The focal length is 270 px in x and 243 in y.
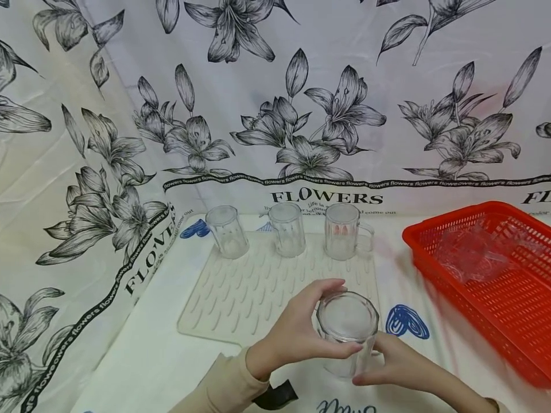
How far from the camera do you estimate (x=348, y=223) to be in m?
0.572

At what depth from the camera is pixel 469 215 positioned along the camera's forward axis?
56.7 cm

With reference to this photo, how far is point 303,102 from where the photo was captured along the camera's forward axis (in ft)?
1.674

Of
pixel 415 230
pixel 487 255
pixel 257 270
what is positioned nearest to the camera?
pixel 487 255

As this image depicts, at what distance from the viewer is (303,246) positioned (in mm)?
653

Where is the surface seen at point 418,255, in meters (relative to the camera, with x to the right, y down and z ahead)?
(0.286, 0.109, 0.532)

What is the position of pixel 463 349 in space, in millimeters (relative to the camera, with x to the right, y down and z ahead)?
(314, 265, 441)

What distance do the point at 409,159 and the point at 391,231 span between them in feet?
0.693

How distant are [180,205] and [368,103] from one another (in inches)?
23.16

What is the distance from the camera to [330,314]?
0.327 m

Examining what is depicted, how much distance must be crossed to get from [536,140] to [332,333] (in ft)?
1.901

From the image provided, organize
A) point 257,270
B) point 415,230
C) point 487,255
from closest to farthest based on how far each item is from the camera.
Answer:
point 487,255 < point 415,230 < point 257,270

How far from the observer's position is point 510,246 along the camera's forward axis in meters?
0.555

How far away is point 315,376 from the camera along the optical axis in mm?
432

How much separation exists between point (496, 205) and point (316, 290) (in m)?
0.509

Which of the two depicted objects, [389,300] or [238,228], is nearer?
[389,300]

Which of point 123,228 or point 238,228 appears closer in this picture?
point 123,228

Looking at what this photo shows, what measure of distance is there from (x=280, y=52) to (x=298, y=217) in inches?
13.66

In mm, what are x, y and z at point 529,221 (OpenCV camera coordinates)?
(517, 35, 533)

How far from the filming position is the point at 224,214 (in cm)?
63.4

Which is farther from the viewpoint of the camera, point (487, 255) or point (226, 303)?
point (226, 303)

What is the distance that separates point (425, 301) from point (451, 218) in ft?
0.666

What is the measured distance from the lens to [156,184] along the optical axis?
0.632 metres
